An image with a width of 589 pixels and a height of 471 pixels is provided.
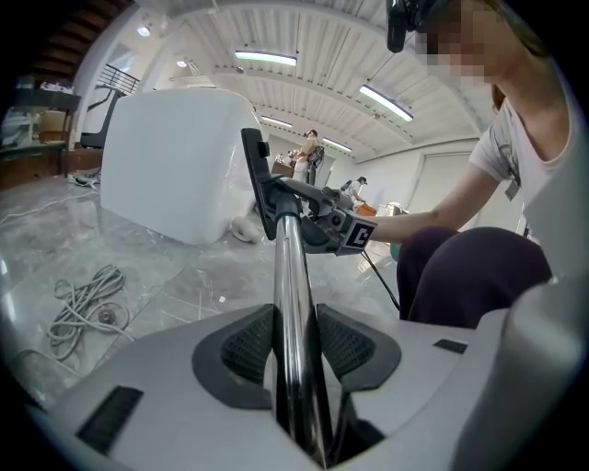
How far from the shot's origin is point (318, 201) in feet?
0.80

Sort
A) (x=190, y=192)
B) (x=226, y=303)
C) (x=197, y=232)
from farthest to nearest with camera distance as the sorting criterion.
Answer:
(x=197, y=232) → (x=190, y=192) → (x=226, y=303)

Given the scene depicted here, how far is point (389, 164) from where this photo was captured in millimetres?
3885

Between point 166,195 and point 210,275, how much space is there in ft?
1.15

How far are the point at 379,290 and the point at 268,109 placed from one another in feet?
19.77

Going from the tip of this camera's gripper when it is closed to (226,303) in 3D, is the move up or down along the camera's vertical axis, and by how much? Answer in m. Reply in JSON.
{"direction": "down", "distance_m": 0.116}

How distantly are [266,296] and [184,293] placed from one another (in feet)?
0.74

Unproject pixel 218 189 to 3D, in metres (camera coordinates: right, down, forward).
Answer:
(-0.275, -0.178, 0.461)

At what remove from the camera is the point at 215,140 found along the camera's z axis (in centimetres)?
36.6

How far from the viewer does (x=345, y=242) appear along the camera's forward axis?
22.0 cm

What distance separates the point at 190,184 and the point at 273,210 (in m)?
0.38

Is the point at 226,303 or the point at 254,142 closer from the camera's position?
the point at 254,142

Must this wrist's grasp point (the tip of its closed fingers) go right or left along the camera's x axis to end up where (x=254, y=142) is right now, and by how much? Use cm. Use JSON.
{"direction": "left", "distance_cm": 7.8}

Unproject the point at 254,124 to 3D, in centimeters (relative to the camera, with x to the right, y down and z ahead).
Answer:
(-16.9, -49.4, 49.4)

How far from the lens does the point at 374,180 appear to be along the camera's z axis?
15.039 feet

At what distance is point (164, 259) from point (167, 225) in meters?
0.17

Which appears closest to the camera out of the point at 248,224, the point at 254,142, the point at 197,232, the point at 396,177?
the point at 254,142

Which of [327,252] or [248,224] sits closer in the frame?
[327,252]

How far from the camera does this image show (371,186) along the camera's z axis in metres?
4.71

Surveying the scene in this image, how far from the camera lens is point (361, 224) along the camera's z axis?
8.17 inches

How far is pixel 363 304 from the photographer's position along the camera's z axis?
1.651 ft

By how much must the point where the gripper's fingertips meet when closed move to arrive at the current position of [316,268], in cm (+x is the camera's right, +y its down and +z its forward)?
(10.3, 9.4, 55.9)

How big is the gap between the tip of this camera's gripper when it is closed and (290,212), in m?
0.12

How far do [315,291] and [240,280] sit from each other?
0.27 meters

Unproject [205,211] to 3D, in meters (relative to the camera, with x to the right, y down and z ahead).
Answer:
(-0.321, -0.100, 0.456)

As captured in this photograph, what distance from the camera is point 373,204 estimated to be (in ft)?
14.58

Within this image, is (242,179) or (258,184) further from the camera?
(242,179)
